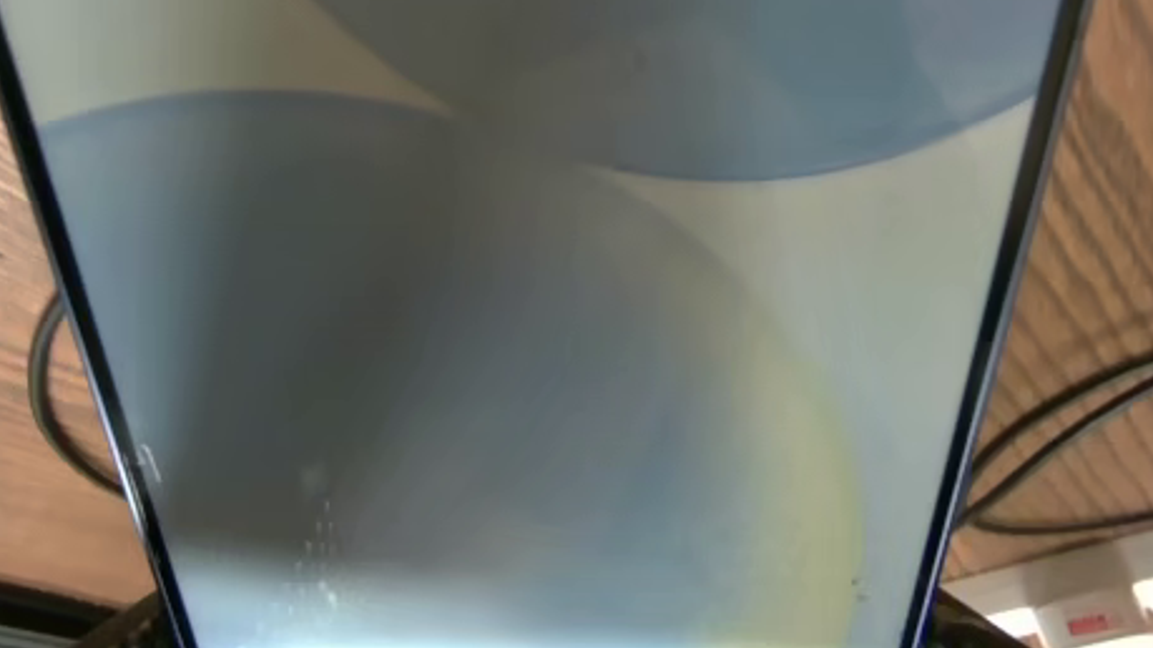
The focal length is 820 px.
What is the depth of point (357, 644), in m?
0.08
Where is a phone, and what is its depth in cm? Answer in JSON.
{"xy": [533, 169], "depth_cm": 5.9}
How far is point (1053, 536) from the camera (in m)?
0.41
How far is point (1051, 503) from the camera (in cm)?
37.5
